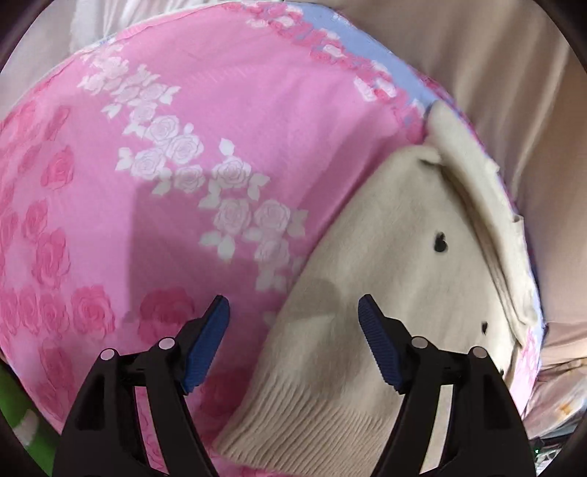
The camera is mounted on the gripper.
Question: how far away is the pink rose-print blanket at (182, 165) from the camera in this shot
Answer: 124 mm

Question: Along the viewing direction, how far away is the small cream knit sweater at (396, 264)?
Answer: 154 mm

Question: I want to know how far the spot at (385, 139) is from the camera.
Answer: 199 mm

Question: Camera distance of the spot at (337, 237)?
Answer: 143 mm

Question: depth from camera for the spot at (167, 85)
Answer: 131 mm

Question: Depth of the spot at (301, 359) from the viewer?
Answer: 116 mm

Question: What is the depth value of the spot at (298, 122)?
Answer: 164 mm

